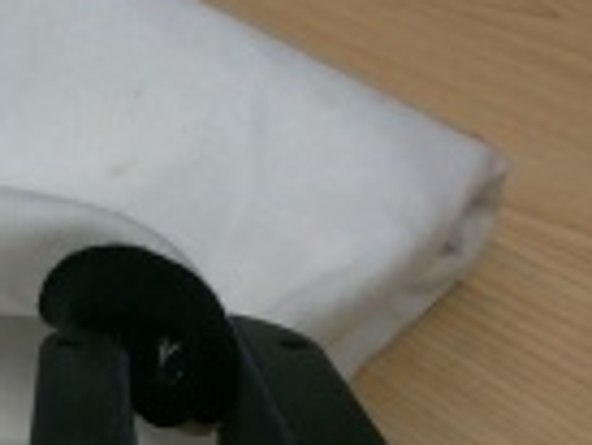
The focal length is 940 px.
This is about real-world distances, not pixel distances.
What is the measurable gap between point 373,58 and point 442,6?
33mm

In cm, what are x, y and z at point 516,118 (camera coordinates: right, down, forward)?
(4.8, -2.3, 23.7)

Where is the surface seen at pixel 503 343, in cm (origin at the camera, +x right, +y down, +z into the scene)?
(3.7, 2.3, 18.3)

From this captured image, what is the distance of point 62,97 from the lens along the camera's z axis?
0.557 ft

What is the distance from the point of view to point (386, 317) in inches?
6.76

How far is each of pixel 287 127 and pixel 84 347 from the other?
0.085 meters

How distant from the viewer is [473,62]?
253mm

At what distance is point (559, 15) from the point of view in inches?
10.79

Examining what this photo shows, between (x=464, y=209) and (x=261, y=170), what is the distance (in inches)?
1.42

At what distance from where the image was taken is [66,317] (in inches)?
3.95

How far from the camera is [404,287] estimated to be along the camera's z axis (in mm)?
164

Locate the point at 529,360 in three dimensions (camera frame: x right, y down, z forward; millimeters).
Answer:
(41, 25, 180)

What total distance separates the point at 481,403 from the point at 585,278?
0.041 metres

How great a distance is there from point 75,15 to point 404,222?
7.6cm

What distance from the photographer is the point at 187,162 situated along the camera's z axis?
16.4 centimetres

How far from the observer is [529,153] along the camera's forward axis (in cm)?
22.7

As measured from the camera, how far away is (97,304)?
10.0 cm
